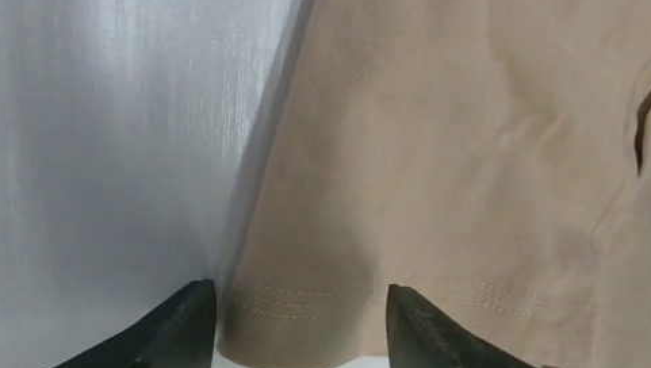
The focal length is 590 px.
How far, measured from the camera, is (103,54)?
0.12 metres

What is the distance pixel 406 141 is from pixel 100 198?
0.08m

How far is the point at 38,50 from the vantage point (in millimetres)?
116

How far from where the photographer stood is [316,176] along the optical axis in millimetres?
152

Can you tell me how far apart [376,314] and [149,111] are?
3.52 inches

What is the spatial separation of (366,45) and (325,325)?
77 mm

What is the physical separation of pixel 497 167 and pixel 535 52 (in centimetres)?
3.5

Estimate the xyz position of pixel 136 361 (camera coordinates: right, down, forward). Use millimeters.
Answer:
(-29, 27, 87)

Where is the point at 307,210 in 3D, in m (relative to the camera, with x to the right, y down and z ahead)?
(-0.005, 0.007, 0.153)

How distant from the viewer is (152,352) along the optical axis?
92 millimetres

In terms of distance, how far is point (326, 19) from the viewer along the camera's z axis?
0.14 metres

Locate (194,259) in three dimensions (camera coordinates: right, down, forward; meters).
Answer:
(-0.033, 0.019, 0.143)

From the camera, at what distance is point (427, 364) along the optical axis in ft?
0.31

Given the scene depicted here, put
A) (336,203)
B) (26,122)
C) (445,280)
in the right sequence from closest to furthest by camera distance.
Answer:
(26,122) → (336,203) → (445,280)

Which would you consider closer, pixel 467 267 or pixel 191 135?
pixel 191 135

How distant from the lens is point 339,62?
147 millimetres

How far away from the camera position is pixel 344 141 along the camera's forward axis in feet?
0.50

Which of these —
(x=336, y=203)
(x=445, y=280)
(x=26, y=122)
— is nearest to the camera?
(x=26, y=122)

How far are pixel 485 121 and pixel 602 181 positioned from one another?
60 mm

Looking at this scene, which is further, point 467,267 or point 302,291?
point 467,267

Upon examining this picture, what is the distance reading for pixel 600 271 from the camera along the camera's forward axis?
0.21 meters

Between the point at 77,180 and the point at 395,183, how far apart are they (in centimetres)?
8.3

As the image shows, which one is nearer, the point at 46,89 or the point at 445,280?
the point at 46,89
